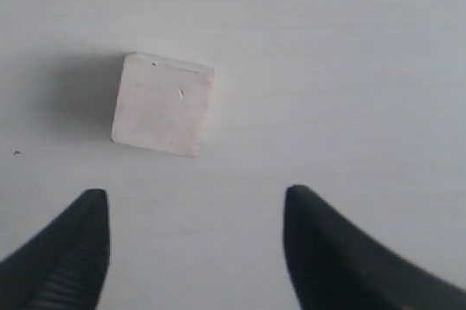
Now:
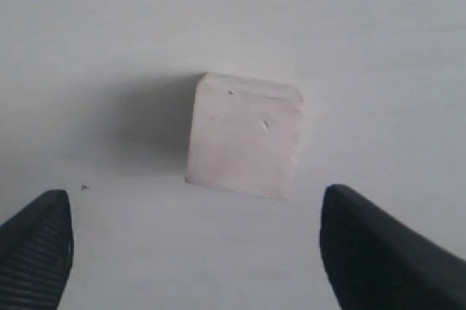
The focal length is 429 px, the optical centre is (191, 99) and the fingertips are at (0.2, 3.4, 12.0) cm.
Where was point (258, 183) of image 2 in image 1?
[173, 142]
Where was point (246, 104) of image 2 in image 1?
[166, 75]
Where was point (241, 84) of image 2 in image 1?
[163, 59]
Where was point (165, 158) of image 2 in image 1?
[90, 127]
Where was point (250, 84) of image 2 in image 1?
[172, 61]
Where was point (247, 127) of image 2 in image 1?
[166, 94]
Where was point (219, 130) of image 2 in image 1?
[142, 95]
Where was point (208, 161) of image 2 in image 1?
[131, 122]
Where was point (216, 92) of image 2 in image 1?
[142, 63]
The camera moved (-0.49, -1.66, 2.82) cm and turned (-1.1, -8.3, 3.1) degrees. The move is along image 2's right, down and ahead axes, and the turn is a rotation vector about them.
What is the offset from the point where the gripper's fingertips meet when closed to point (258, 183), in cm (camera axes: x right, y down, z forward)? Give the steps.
Match in image 1: (173, 142)
Lens distortion: small
Corrected for the turn = (173, 142) rotated by (1.1, 8.3, -3.1) degrees = (237, 133)
Shift in y = 133 − 183 = -50 px
Pixels from centre = 133 − 99 = 34 px
Depth = (focal length × move down − pixels from centre × move ahead) ÷ shift = (429 × (-1.66) − 34 × 2.82) ÷ (-50) = (-712.14 − 95.88) ÷ (-50) = -808.02 ÷ (-50) = 16.2 cm
Right of the camera = (x − centre x) × depth ÷ focal length = (258 − 191) × 16.2 ÷ 429 = 2.5 cm
Down from the camera = (y − centre y) × depth ÷ focal length = (183 − 99) × 16.2 ÷ 429 = 3.2 cm
Offset = (right, down, depth) − fingertips = (2.5, 3.2, 16.2) − (0.2, 3.4, 12.0) = (2.3, -0.2, 4.2) cm
Would the fingertips close on that exact spot? no
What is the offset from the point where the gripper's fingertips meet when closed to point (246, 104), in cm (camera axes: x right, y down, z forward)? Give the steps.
Match in image 1: (166, 75)
Lens distortion: small
Corrected for the turn = (166, 75) rotated by (1.1, 8.3, -3.1) degrees = (227, 66)
Shift in y = 66 − 104 = -38 px
Pixels from centre = 66 − 99 = -33 px
Depth = (focal length × move down − pixels from centre × move ahead) ÷ shift = (429 × (-1.66) − (-33) × 2.82) ÷ (-38) = (-712.14 − (-93.06)) ÷ (-38) = -619.08 ÷ (-38) = 16.3 cm
Right of the camera = (x − centre x) × depth ÷ focal length = (246 − 191) × 16.3 ÷ 429 = 2.1 cm
Down from the camera = (y − centre y) × depth ÷ focal length = (104 − 99) × 16.3 ÷ 429 = 0.2 cm
Offset = (right, down, depth) − fingertips = (2.1, 0.2, 16.3) − (0.2, 3.4, 12.0) = (1.9, -3.2, 4.3) cm
Would the fingertips close on that exact spot? no
